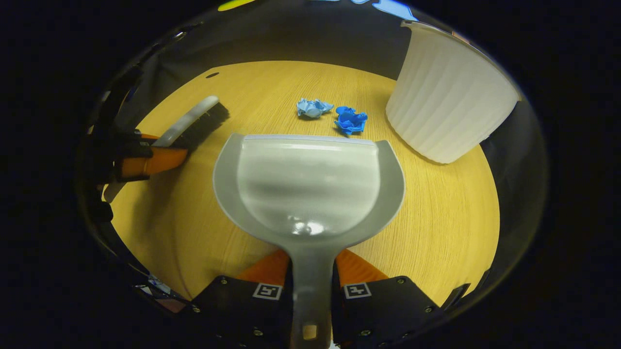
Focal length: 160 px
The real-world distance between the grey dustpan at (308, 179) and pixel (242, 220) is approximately 0.09 m.
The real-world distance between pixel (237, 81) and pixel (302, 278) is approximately 0.51 m.
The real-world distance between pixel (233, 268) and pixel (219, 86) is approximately 0.50 m.
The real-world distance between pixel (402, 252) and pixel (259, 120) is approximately 0.32 m.
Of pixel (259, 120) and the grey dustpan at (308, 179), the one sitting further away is pixel (259, 120).
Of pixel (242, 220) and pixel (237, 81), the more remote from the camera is pixel (237, 81).
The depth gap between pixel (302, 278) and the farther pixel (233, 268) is 0.04 m.
